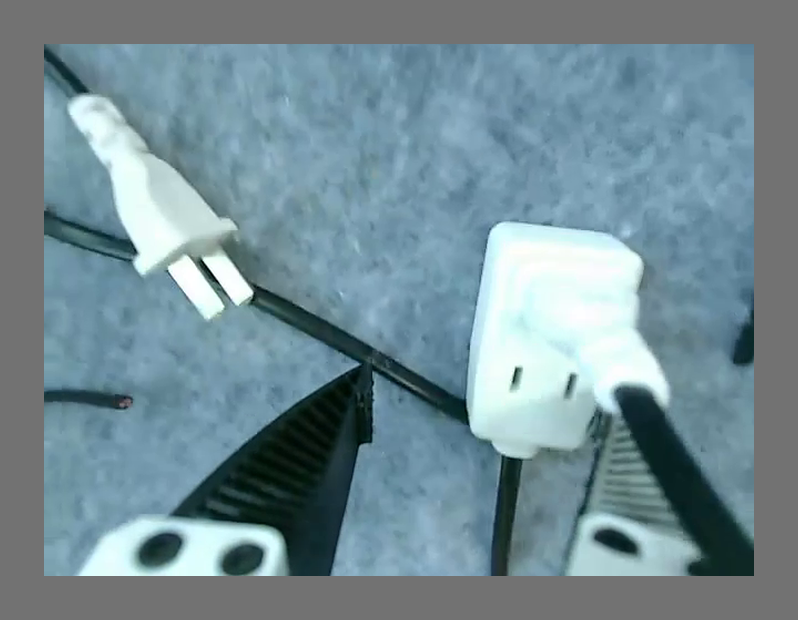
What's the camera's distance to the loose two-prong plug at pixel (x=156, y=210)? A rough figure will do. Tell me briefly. Around 104 millimeters.
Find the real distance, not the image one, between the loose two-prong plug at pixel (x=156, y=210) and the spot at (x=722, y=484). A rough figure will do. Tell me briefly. approx 154 millimeters
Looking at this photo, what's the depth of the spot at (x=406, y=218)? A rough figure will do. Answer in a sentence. I'd say 117 millimeters.
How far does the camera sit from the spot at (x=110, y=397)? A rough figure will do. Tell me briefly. 144 millimeters.
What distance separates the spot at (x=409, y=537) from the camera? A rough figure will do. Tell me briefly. 152 millimeters from the camera.
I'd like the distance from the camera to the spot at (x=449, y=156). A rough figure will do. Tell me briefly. Estimated at 111 millimeters.
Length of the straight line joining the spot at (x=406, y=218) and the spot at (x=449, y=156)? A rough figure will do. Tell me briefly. About 17 millimeters.
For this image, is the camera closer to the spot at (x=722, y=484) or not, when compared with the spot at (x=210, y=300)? no
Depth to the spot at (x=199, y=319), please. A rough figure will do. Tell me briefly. 134 millimeters or so.
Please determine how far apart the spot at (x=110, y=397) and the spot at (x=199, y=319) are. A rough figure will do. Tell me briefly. About 38 millimeters.
